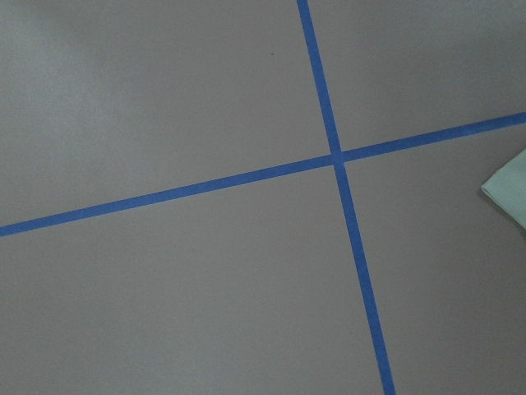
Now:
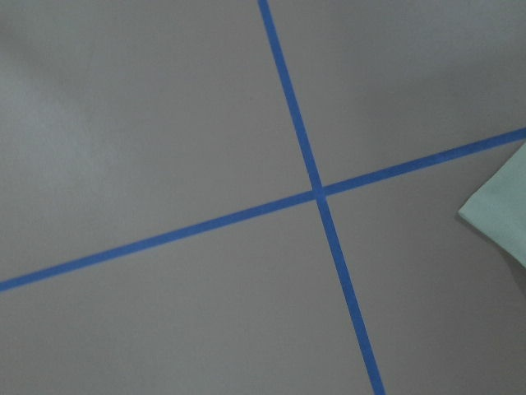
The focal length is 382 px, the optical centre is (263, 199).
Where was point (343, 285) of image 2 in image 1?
[354, 254]
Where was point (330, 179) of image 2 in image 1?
[350, 145]
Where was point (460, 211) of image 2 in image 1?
[483, 186]
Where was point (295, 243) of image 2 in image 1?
[308, 208]
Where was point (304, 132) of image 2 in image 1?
[326, 93]
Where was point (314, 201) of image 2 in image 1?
[331, 166]
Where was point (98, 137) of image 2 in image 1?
[108, 85]
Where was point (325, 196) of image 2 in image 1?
[344, 161]
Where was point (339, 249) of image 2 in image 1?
[354, 217]
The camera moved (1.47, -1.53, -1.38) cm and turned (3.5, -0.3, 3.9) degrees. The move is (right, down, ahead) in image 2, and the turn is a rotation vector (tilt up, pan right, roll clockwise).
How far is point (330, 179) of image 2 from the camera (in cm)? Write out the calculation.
Same point in image 1: (350, 145)
Lens distortion: small
Corrected for the turn = (350, 145) rotated by (-3.5, 0.3, -3.9) degrees = (348, 163)
Disparity in x = 348 − 330 = 18 px
Pixels from centre = 348 − 263 = 85 px
Depth = (focal length × move right − pixels from centre × move ahead) ÷ disparity = (382 × 1.47 − 85 × (-1.38)) ÷ 18 = (561.54 − (-117.3)) ÷ 18 = 678.84 ÷ 18 = 37.7 cm
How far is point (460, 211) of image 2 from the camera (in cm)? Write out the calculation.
Same point in image 1: (483, 186)
Lens distortion: small
Corrected for the turn = (483, 186) rotated by (-3.5, 0.3, -3.9) degrees = (485, 194)
Disparity in x = 485 − 460 = 25 px
Pixels from centre = 485 − 263 = 222 px
Depth = (focal length × move right − pixels from centre × move ahead) ÷ disparity = (382 × 1.47 − 222 × (-1.38)) ÷ 25 = (561.54 − (-306.36)) ÷ 25 = 867.9 ÷ 25 = 34.7 cm
